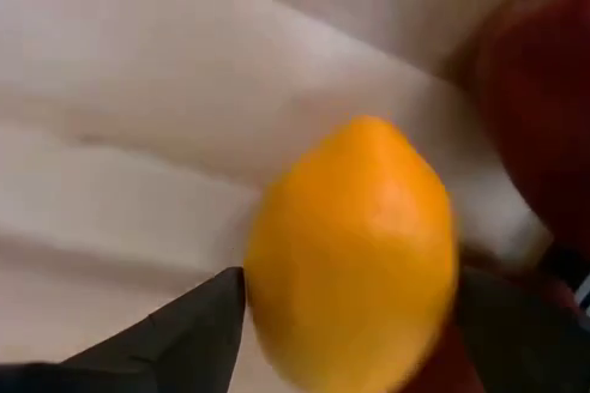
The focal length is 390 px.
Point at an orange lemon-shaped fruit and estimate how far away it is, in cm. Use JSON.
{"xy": [349, 258], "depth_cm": 9.2}
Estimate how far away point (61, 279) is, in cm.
12.8
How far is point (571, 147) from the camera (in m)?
0.092
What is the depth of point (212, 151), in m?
0.119
